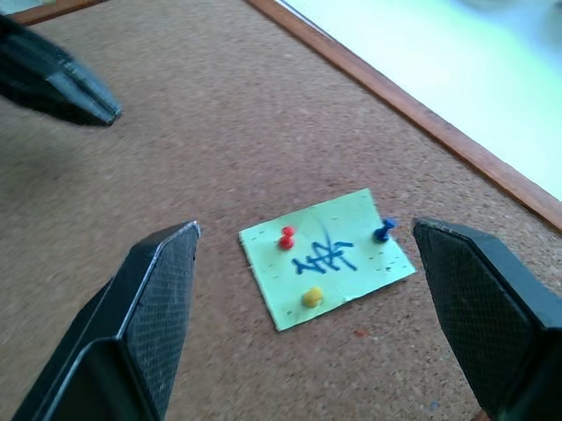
If we cropped this photo down to only its left half, would the blue pin still be in it?

no

Say the blue pin is blown rightward. Does it drift toward the edge or the middle of the image?

the edge

